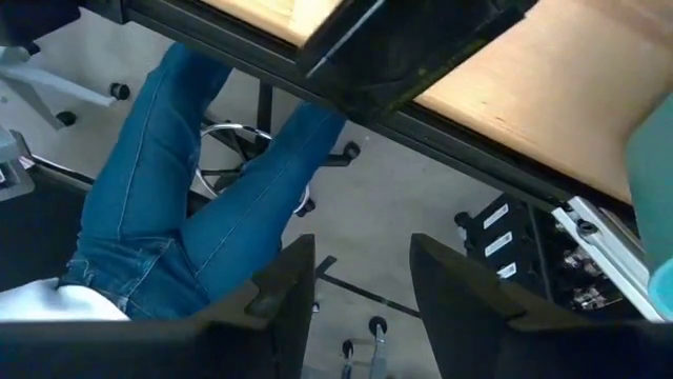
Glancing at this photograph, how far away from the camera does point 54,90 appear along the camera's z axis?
4.344 ft

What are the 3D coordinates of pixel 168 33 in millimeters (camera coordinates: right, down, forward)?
(-90, -85, 184)

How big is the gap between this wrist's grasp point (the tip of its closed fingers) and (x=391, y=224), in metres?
1.412

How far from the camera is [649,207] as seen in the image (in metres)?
0.138

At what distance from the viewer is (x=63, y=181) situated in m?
1.634

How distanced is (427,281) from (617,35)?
5.43 inches

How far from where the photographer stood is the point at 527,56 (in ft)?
0.517

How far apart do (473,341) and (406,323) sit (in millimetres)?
2246

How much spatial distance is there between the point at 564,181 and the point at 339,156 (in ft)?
3.386

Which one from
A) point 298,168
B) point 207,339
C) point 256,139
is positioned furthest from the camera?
point 256,139

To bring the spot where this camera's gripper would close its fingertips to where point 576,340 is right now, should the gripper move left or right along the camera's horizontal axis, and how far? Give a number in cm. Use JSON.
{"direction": "right", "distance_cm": 2.3}

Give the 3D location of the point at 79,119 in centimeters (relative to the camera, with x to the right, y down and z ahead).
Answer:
(-107.8, -29.4, 142.7)

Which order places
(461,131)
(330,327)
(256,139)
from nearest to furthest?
(461,131) < (256,139) < (330,327)

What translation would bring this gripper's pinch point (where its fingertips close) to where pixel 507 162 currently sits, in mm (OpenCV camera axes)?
(89, -34, 87)

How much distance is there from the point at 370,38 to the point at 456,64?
0.023 metres

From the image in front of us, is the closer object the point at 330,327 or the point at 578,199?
the point at 578,199

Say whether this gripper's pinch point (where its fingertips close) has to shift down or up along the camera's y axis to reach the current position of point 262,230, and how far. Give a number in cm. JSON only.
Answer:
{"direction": "down", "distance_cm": 6.8}

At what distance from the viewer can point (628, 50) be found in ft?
0.479

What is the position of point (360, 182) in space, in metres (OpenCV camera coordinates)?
(0.100, -0.026, 1.346)

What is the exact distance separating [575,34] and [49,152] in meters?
2.109

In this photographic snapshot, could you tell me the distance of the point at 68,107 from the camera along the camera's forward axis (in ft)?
4.552

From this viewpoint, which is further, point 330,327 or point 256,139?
point 330,327

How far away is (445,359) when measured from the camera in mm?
89

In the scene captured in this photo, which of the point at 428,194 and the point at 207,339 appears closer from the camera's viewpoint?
the point at 207,339

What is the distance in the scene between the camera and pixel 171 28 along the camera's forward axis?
0.598 feet

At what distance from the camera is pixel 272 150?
2.497 feet

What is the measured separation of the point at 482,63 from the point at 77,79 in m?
1.556
